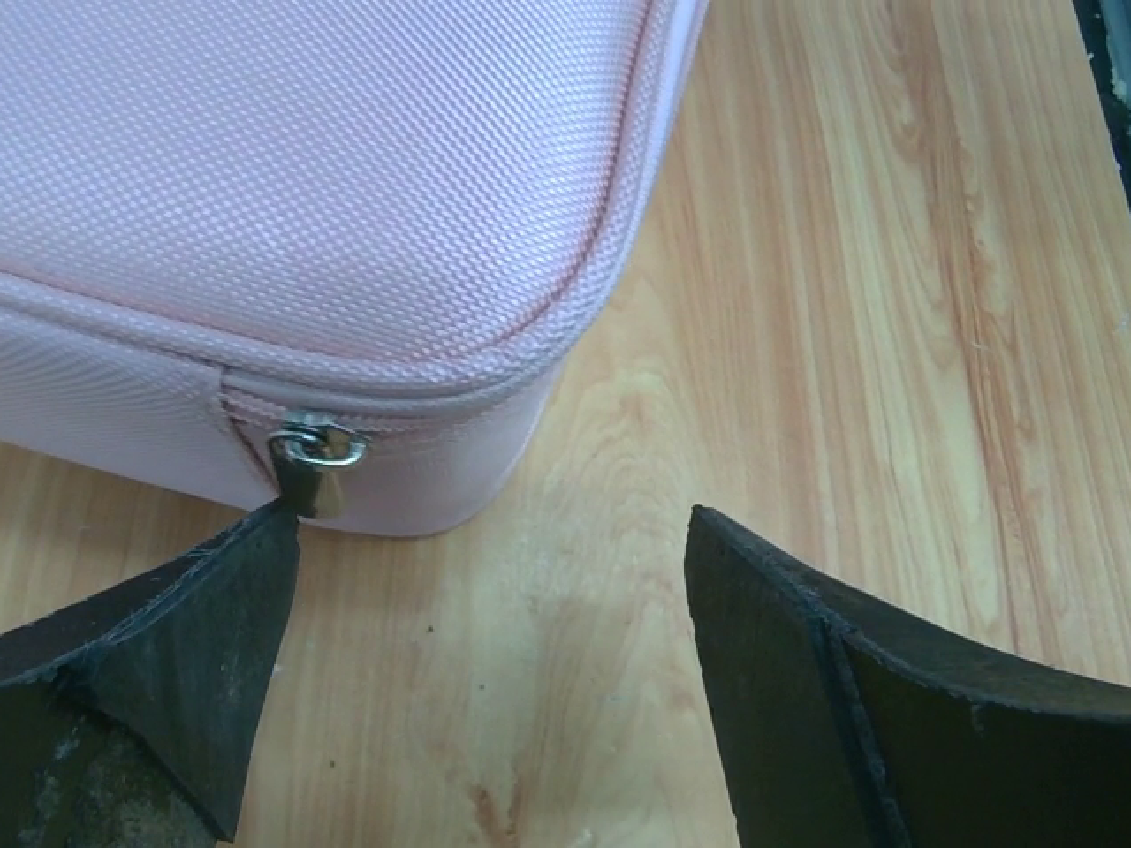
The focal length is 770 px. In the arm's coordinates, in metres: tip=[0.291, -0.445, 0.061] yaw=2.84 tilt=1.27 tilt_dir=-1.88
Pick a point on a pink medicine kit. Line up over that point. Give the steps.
Pink medicine kit: at (204, 242)
Where the gripper would land: (481, 569)
Error right in the image ~ -0.042 m
Error up in the image ~ 0.024 m
Image right, in the arm's axes = (cos(yaw), sin(yaw)) = (cos(2.84), sin(2.84)) = (-0.955, 0.297)
Image up, in the arm's axes = (-sin(yaw), cos(yaw)) = (-0.297, -0.955)
Move = error right * image right + error up * image up = -0.042 * (-0.955, 0.297) + 0.024 * (-0.297, -0.955) = (0.033, -0.035) m
New position = tip + move = (0.291, -0.445) + (0.033, -0.035) = (0.324, -0.480) m
Distance to move = sqrt(0.033**2 + (-0.035)**2) = 0.048 m
Lined up already (within 0.02 m)? 0.048 >= 0.02, so no
